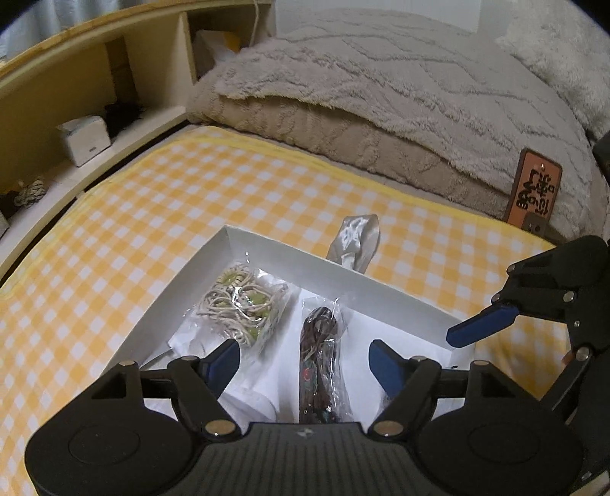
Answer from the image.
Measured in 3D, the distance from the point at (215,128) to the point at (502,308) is 57.5 cm.
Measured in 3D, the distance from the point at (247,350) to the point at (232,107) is 45.0 cm.
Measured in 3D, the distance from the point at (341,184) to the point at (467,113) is 23.8 cm.
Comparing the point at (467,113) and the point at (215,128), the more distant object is the point at (215,128).
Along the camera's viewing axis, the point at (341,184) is 42.3 cm out.
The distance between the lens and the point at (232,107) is 45.8 cm.
